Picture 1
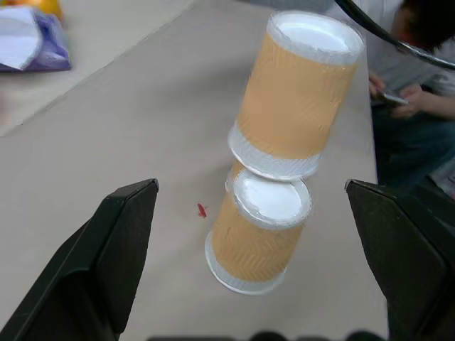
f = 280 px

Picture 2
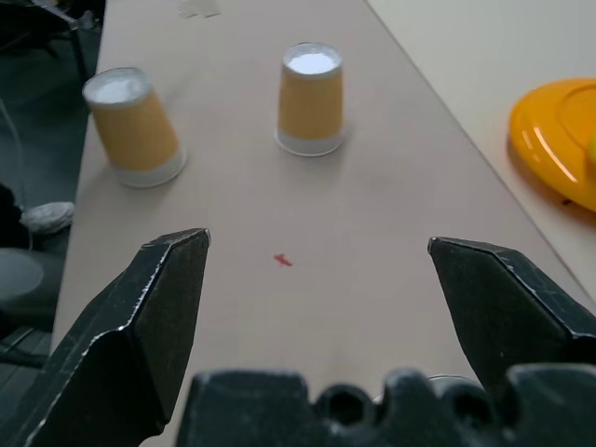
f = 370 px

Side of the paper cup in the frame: left.
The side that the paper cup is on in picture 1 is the right.
